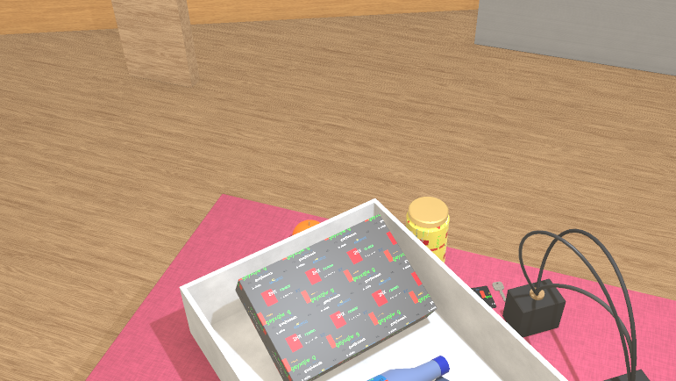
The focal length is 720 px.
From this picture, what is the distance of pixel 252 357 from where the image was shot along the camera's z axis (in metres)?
1.237

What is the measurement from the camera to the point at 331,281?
4.025 feet

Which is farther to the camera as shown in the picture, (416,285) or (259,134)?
(259,134)

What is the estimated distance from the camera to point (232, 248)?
4.737 feet

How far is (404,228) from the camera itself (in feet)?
4.276

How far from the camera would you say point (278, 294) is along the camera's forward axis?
3.921 feet

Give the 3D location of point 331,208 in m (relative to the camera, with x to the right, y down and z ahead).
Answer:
(-0.021, 0.063, 2.512)

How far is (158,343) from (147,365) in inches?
1.85

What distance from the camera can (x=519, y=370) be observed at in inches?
44.85

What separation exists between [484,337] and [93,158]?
6.507 ft

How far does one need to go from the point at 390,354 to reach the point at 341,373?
0.093 meters

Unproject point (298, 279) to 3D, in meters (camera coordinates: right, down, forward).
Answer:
(-0.066, 0.150, 1.215)

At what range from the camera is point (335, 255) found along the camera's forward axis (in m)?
1.250

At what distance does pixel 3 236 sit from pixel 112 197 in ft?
1.236

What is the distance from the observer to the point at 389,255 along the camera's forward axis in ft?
4.176

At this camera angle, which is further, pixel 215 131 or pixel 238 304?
pixel 215 131

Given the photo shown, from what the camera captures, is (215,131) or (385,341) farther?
(215,131)
